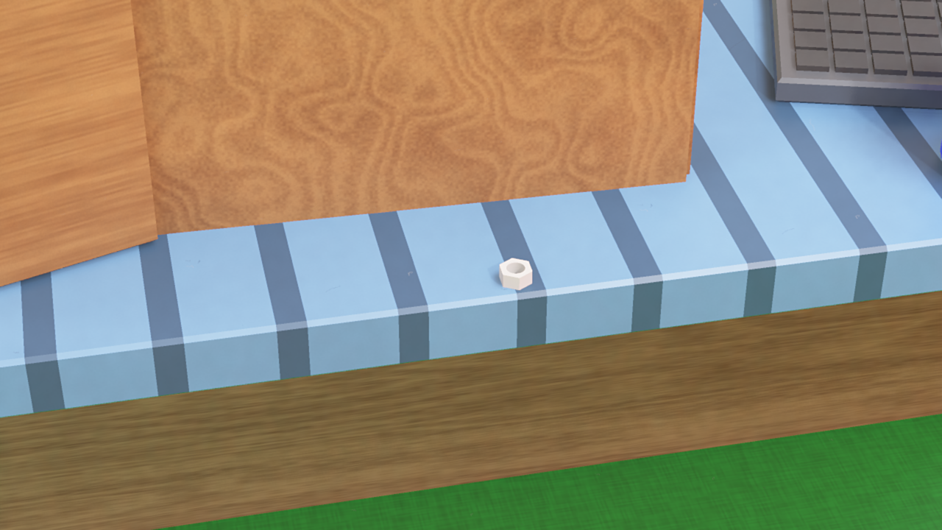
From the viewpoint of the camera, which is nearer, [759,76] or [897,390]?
[759,76]

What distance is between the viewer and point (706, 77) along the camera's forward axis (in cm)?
98.3

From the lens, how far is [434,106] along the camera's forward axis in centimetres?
85.6

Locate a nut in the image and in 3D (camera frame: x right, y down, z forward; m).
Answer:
(515, 274), at (0.019, 0.004, 0.834)

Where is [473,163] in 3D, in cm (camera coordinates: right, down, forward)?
(0.1, -4.6, 87.8)

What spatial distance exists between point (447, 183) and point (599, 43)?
0.310ft

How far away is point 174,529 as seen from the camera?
6.479 feet

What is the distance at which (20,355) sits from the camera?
799mm

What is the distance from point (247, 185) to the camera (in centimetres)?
86.3

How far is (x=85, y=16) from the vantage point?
785 millimetres

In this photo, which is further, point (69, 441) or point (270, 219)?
point (69, 441)

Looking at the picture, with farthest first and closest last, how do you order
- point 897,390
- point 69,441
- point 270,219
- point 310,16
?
1. point 897,390
2. point 69,441
3. point 270,219
4. point 310,16

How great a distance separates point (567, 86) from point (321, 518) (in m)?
1.192

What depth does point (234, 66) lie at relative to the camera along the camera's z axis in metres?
0.827

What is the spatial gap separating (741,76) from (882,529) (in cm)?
109.4

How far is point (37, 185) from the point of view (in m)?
0.816

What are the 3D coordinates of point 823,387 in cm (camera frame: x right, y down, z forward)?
(37.5, 13.0, 206.2)

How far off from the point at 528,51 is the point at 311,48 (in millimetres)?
95
